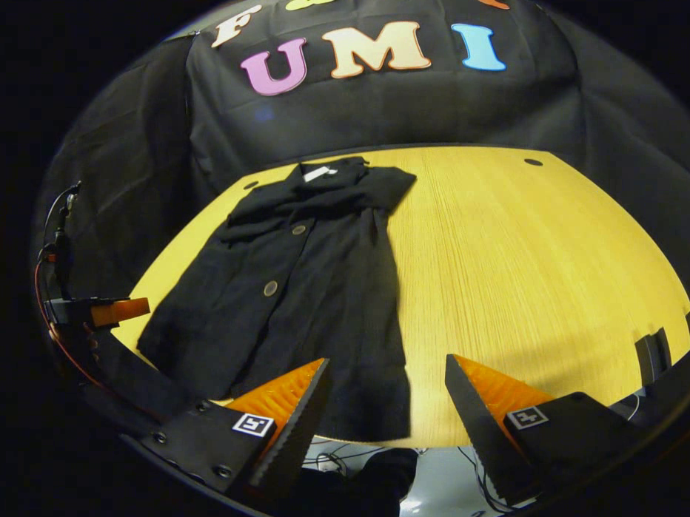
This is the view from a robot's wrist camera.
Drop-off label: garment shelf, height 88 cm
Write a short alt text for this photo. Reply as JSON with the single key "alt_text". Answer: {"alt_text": "A black garment laid out on a yellowish wooden tabletop, with colourful letters on a dark cloth behind it and gripper jaws in the foreground."}
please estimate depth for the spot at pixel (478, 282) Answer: 8.4 inches
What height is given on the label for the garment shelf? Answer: The label gives a height of 88 cm.
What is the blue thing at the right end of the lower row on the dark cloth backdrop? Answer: A letter I
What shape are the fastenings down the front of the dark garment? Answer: They are round.
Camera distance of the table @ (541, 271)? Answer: 7.8 inches
